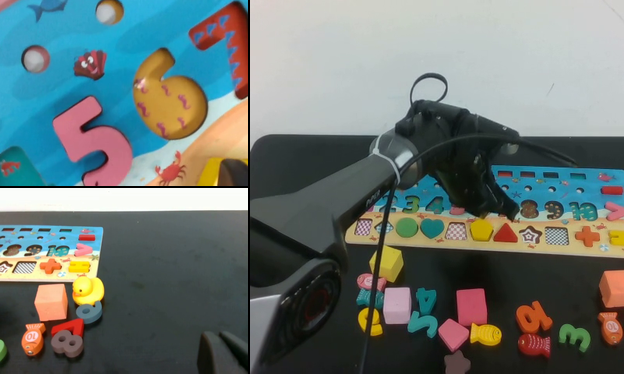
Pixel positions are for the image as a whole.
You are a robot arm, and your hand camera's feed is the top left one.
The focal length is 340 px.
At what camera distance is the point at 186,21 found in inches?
6.30

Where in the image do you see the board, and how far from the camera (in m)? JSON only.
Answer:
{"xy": [50, 43], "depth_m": 0.157}

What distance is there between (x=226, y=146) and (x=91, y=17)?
0.09 m

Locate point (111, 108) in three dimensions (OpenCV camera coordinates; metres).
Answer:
(-0.006, 0.007, 0.156)

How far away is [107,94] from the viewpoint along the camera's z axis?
0.514 ft

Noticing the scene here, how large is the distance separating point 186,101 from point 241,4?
0.05 meters

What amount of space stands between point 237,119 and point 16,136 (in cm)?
10.2

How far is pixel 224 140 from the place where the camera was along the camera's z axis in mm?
159

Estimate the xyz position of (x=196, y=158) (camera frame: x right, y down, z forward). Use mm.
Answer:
(33, 30, 158)

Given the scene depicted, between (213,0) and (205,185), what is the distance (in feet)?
0.28

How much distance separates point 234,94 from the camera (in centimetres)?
16.0

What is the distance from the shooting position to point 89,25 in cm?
15.8

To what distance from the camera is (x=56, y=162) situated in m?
0.15

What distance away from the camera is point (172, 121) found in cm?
15.9

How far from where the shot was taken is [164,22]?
159 millimetres
